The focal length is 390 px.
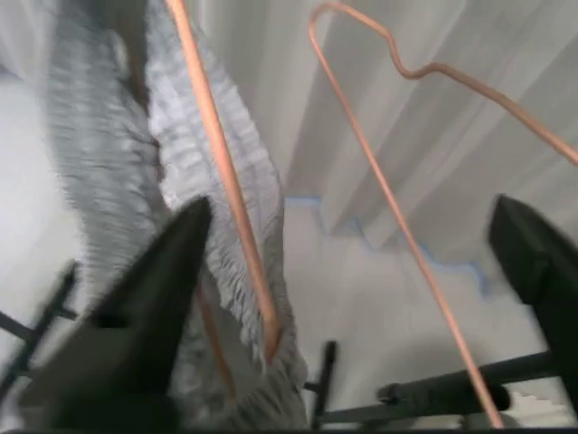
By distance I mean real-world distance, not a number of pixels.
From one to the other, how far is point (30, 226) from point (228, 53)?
2.357ft

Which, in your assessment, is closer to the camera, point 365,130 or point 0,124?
point 365,130

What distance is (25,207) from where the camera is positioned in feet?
3.702

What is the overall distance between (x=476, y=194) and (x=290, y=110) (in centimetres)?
54.6

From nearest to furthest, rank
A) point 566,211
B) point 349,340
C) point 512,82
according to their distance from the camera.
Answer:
1. point 512,82
2. point 566,211
3. point 349,340

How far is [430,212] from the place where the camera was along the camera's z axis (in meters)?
1.147

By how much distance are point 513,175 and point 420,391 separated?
2.156 feet

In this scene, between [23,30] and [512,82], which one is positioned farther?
[23,30]

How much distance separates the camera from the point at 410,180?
1026mm

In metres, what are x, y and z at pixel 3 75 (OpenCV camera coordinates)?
(-0.918, -0.456, 1.314)

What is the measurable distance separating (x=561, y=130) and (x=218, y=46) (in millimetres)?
768

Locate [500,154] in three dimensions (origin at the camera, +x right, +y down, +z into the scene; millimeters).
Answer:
(500, -147, 878)

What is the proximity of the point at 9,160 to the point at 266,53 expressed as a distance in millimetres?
840

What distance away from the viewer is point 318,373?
1.070m

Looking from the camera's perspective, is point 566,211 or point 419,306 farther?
point 419,306

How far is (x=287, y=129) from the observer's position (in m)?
1.050

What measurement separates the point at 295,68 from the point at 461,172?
47.9 cm

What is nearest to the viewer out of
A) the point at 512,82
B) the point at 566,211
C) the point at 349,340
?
the point at 512,82

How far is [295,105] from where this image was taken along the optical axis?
97.6 cm

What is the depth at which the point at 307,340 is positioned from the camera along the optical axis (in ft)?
3.660

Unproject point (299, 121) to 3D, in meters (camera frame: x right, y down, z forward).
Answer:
(0.027, -0.250, 1.013)

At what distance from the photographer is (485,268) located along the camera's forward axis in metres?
1.313

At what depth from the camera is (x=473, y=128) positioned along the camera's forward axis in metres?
0.817
